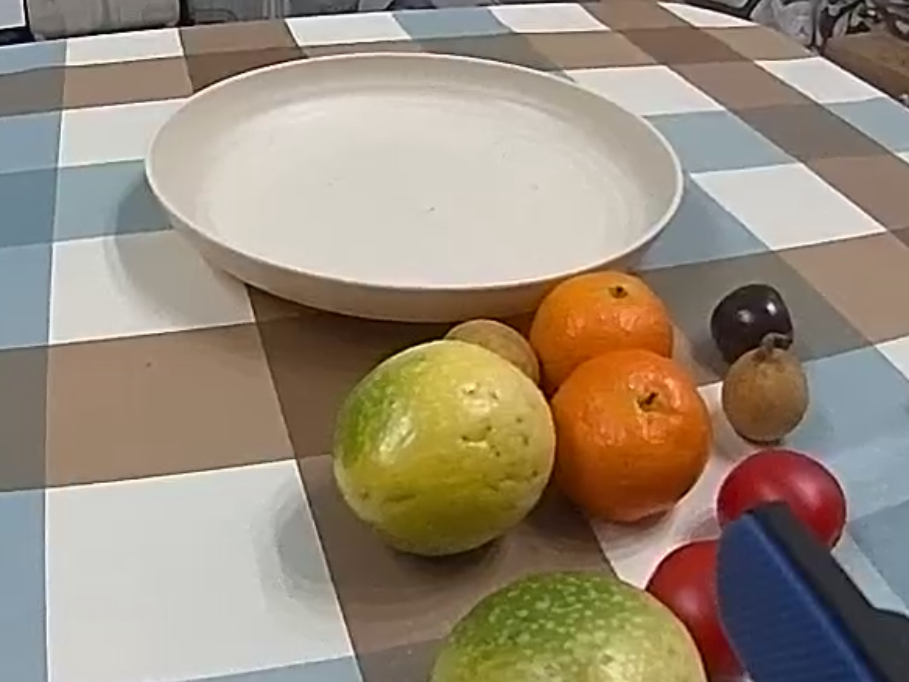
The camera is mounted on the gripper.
**the big yellow-green fruit at (441, 447) how wide**
It's about 54 mm across.

**What's the as-the-crow-flies distance from the cream plate at (424, 187) to the big yellow-green fruit at (441, 447)?**
The distance is about 217 mm.

**Say which is nearer to the lens: the cream plate at (424, 187) or the red fruit at (771, 475).**
Looks like the red fruit.

